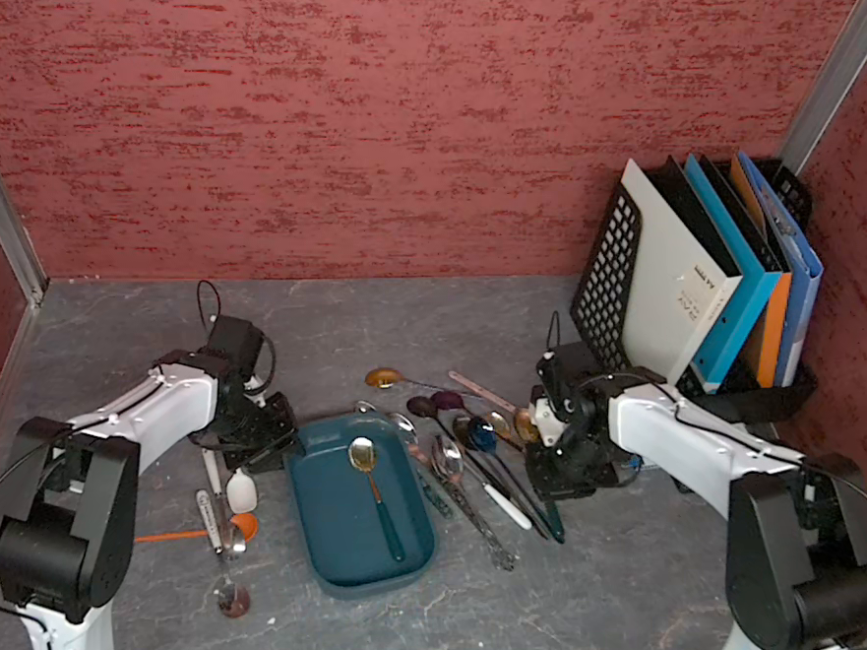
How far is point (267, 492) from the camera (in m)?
0.98
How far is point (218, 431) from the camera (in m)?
0.82
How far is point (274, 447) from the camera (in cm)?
86.9
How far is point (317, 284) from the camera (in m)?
1.24
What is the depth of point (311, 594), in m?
0.89
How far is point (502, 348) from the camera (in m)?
1.15
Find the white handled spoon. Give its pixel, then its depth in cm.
(489, 489), 97.3 cm
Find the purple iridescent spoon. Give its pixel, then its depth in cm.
(428, 407), 106.9 cm
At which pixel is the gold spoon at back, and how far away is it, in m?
(388, 377), 1.113 m
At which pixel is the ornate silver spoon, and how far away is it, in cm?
(447, 454), 98.4 cm
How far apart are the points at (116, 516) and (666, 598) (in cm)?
70.7
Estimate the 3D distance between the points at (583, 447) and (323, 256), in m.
0.60
